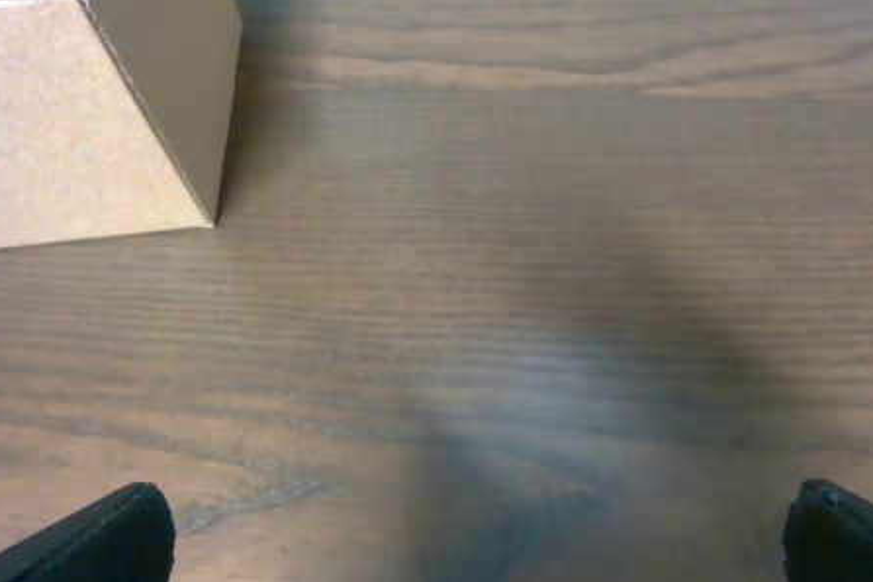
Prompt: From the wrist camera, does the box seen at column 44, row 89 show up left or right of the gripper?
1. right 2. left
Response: 2. left

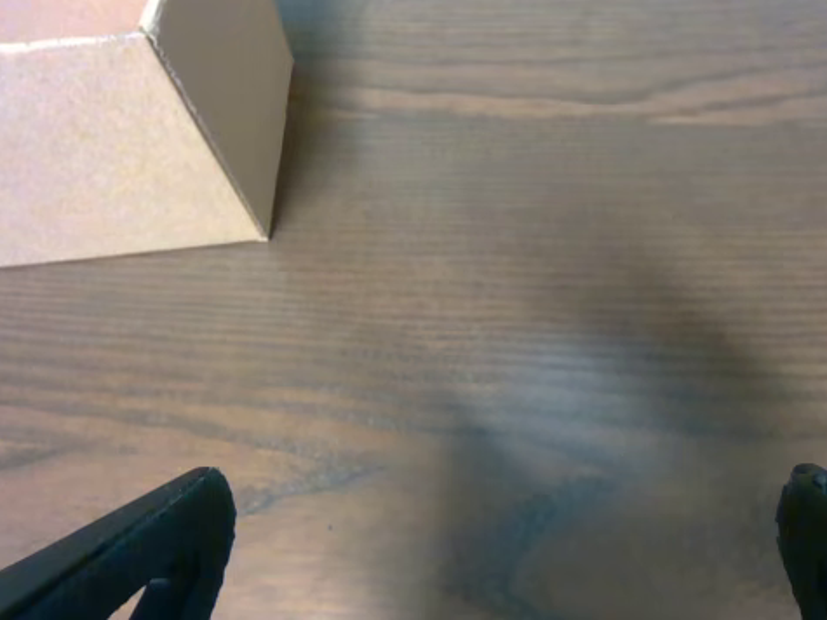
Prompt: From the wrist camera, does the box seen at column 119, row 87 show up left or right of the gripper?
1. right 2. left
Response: 2. left

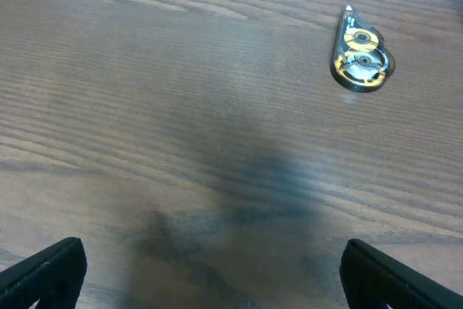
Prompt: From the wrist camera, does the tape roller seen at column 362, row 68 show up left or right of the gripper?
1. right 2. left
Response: 1. right

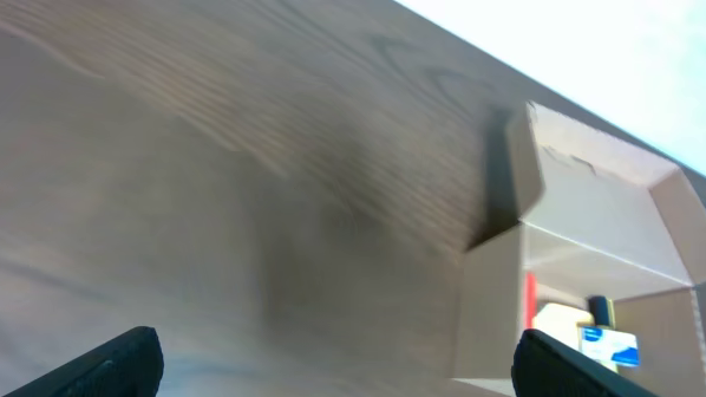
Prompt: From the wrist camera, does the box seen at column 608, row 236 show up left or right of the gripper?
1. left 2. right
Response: 2. right

